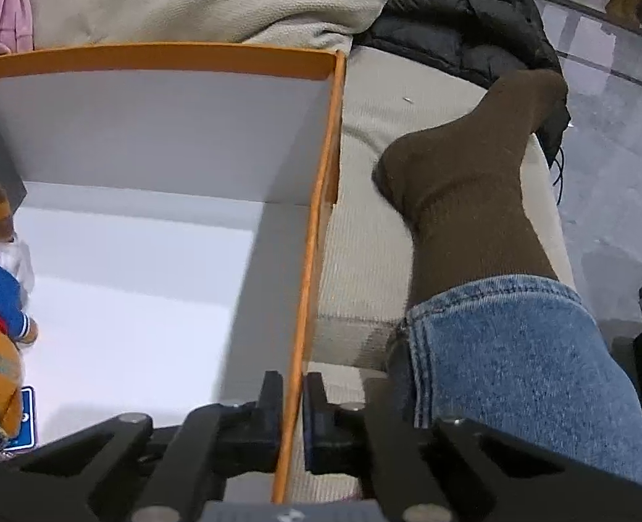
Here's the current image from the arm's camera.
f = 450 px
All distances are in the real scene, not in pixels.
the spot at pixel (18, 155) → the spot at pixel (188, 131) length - 13 centimetres
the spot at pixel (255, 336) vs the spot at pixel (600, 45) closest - the spot at pixel (255, 336)
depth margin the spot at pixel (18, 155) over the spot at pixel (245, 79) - 4 centimetres
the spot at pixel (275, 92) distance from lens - 23 centimetres
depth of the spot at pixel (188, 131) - 26 centimetres
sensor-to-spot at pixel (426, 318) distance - 23 centimetres
